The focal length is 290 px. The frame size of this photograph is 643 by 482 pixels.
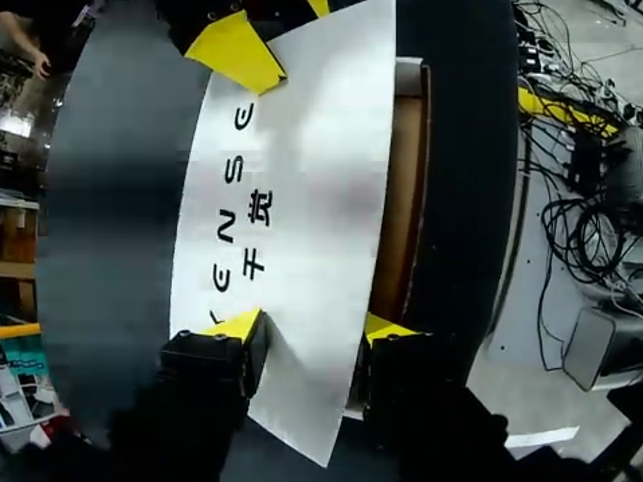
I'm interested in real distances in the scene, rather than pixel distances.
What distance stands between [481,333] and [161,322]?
10.12 inches

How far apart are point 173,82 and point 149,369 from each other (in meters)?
0.296

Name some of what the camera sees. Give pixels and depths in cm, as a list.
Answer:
- lid (293, 161): 10.9 cm

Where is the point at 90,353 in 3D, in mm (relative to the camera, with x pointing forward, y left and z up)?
(279, 320, -174)

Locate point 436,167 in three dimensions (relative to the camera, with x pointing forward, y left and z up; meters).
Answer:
(0.159, -0.071, 0.044)

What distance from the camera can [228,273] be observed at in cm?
12.3

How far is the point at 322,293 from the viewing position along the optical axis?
94 mm

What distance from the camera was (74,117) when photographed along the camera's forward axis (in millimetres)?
295

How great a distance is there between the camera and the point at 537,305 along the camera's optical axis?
674 millimetres

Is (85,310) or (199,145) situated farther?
(85,310)

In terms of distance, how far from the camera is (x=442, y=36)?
0.151 metres

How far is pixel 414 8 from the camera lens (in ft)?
0.504

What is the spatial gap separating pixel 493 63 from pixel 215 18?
18.1 centimetres

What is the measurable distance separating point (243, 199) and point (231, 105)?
0.187ft

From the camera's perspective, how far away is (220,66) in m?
0.093

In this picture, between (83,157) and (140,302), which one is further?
(83,157)

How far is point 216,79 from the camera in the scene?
14.7 cm

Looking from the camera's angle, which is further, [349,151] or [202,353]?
[349,151]
